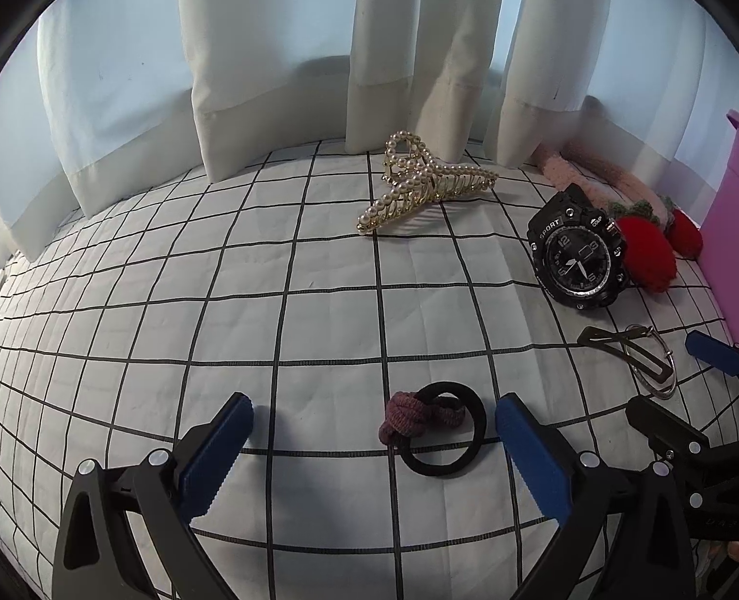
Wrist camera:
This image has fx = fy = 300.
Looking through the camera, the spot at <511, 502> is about 8.4 centimetres away.
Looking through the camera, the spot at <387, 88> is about 19.3 centimetres away.
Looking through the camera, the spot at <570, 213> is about 11.6 centimetres away.
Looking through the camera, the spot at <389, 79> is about 18.6 centimetres away.
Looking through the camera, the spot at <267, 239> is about 17.1 centimetres away.
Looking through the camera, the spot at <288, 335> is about 13.1 centimetres away.
